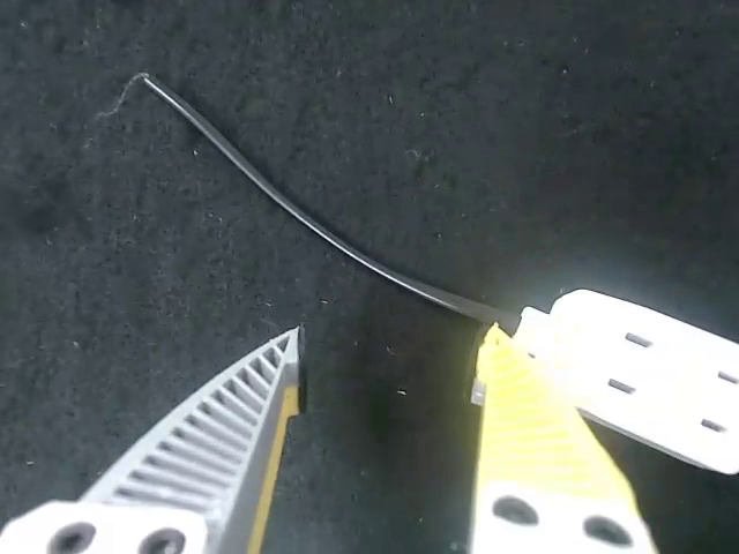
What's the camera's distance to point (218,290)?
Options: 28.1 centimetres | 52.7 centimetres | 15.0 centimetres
15.0 centimetres
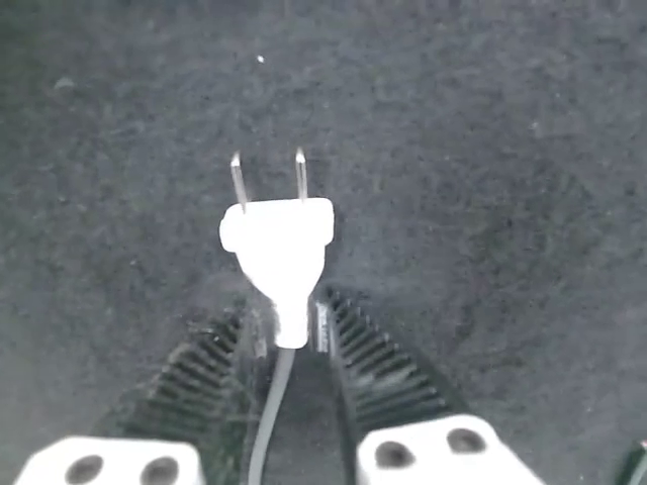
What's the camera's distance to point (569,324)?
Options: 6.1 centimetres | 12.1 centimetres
12.1 centimetres
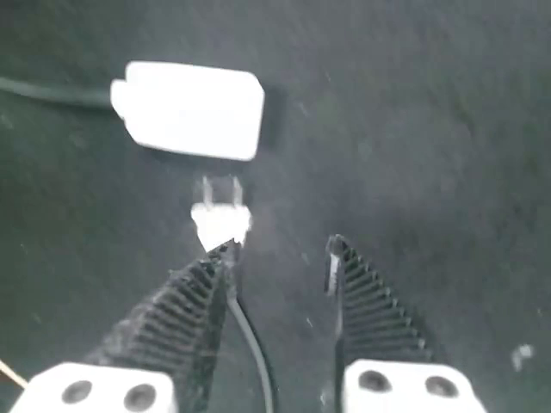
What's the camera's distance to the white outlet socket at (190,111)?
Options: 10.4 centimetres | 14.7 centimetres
14.7 centimetres
